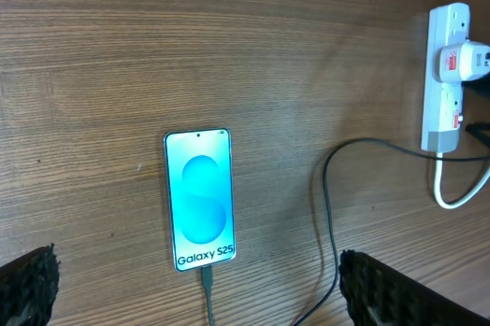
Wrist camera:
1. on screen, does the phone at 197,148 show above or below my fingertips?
above
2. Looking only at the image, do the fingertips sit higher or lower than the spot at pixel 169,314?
higher
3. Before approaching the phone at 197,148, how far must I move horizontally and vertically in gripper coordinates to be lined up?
0.7 centimeters to the left / 5.3 centimeters down
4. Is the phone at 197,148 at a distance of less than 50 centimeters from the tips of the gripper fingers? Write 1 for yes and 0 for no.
1
